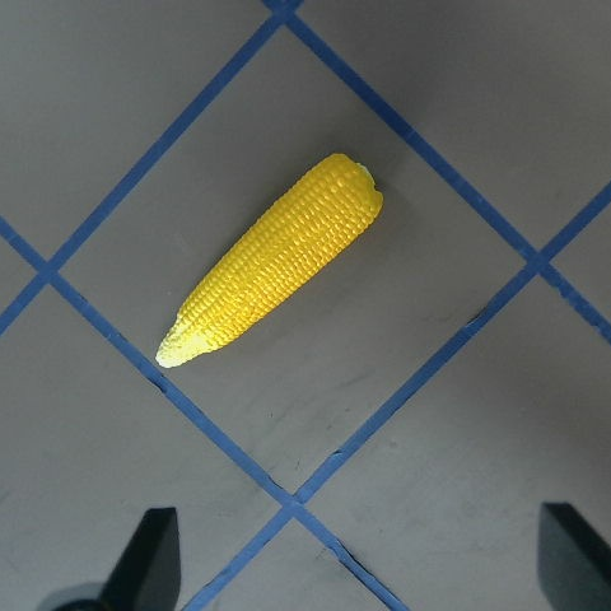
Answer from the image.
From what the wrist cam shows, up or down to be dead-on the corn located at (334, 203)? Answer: up
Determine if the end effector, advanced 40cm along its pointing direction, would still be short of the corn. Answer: no
